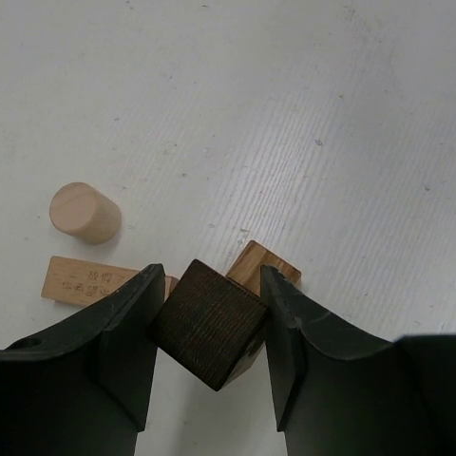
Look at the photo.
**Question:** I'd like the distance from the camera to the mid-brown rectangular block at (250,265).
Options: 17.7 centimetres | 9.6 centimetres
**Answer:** 17.7 centimetres

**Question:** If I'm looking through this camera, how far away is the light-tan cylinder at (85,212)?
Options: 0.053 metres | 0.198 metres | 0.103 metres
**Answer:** 0.198 metres

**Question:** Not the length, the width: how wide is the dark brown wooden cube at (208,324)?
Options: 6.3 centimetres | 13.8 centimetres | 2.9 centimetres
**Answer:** 2.9 centimetres

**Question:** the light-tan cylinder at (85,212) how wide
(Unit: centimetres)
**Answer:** 2.8 centimetres

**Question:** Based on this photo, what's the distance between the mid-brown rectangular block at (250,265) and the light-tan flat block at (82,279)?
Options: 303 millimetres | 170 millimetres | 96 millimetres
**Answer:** 96 millimetres

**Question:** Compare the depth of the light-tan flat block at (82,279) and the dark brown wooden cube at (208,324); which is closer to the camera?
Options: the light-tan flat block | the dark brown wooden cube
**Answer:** the dark brown wooden cube

